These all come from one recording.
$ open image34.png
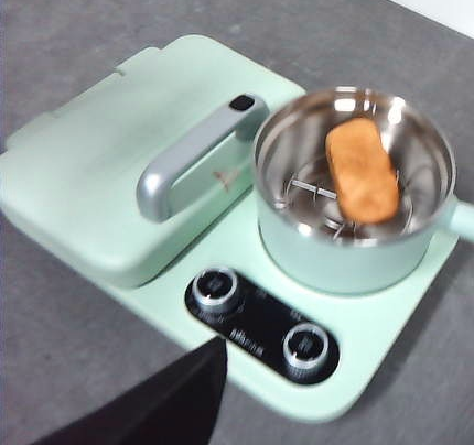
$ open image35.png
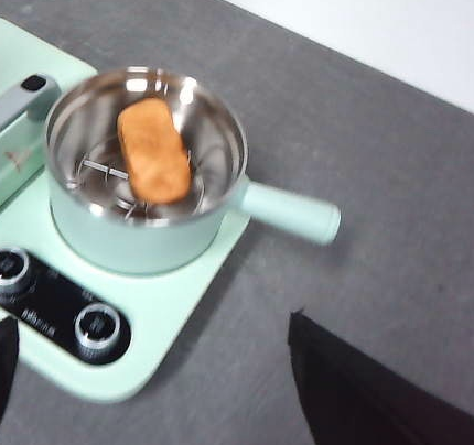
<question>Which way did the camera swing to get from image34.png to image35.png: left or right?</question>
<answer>Right</answer>
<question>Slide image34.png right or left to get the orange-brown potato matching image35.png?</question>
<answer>Left</answer>
